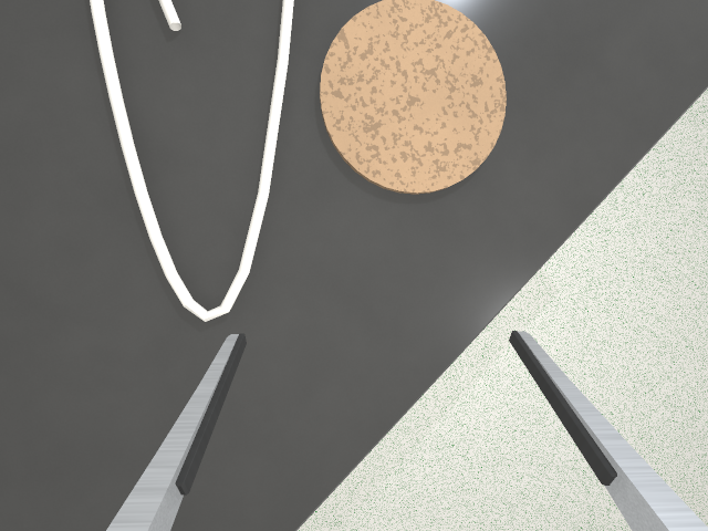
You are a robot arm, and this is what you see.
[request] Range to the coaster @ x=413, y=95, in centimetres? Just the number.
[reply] 15.3
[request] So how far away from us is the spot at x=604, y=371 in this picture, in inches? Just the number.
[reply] 37.4
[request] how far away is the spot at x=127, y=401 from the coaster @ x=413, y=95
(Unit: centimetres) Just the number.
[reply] 20.2
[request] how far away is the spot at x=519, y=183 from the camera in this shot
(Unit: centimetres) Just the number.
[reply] 16.6
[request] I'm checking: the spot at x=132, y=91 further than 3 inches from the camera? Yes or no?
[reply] Yes.
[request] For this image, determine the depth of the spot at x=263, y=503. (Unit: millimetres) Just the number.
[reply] 159
